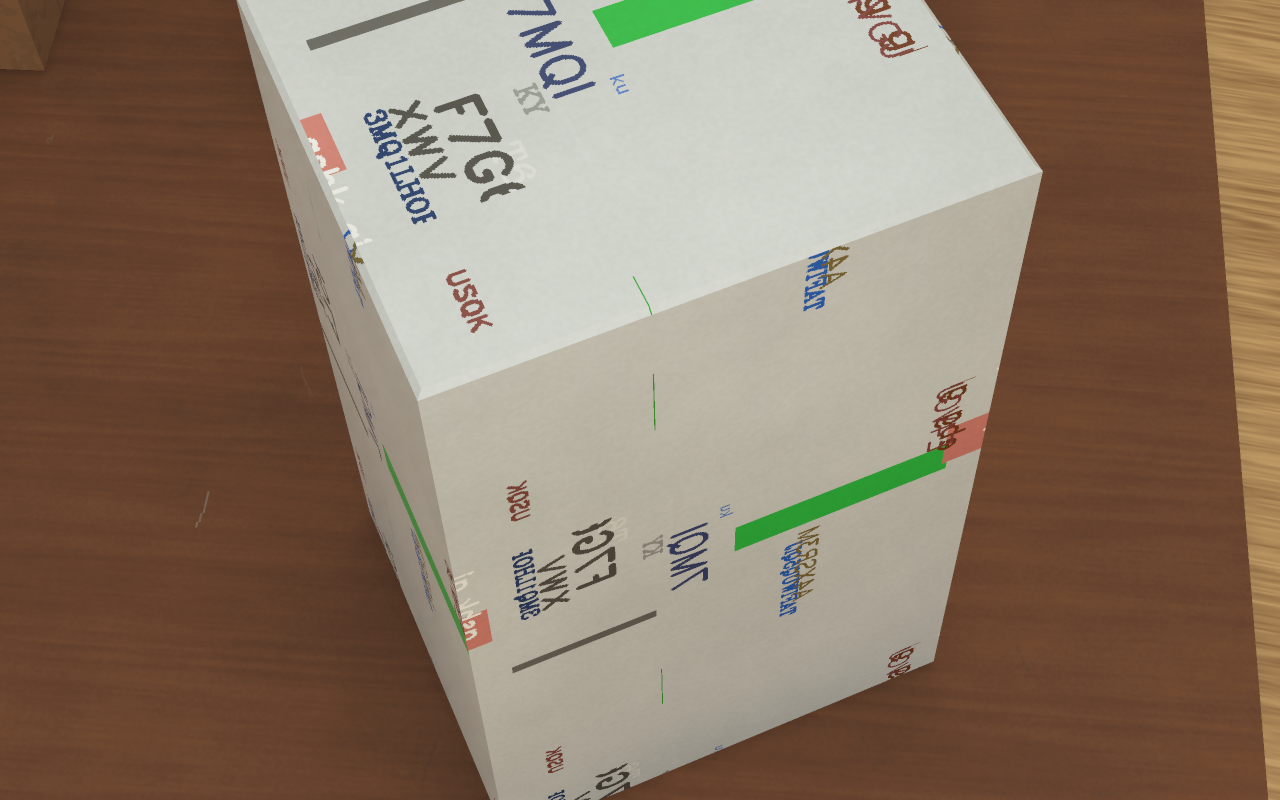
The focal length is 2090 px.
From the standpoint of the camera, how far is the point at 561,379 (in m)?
0.236

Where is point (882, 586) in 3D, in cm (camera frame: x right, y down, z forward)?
(3.7, 2.8, 31.9)

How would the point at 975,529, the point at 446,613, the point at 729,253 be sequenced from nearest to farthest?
the point at 729,253 < the point at 446,613 < the point at 975,529

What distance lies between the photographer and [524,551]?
0.264 meters

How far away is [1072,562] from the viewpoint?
14.28 inches

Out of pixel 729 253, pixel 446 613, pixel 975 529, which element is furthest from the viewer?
pixel 975 529

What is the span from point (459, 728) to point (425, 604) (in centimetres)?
3.5

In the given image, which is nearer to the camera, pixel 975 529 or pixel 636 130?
pixel 636 130

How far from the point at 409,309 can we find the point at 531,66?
0.038m

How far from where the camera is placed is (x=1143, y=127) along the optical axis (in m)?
0.415

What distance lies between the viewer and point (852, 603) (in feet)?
1.047

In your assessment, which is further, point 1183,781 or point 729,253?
point 1183,781

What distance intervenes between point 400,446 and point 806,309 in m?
0.057

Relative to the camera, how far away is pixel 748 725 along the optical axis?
34.1 centimetres

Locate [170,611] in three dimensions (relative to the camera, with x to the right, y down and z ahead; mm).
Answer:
(-81, 36, 361)

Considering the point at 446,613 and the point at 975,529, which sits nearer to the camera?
the point at 446,613

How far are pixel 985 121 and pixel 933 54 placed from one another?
0.039 ft

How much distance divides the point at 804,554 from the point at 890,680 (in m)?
0.062

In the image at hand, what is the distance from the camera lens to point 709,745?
1.118 ft

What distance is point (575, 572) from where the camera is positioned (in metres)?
0.274

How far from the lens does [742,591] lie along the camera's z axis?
30.0cm

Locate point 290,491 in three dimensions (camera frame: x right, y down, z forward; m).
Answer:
(-0.062, 0.016, 0.374)

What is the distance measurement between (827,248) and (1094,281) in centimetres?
17.1
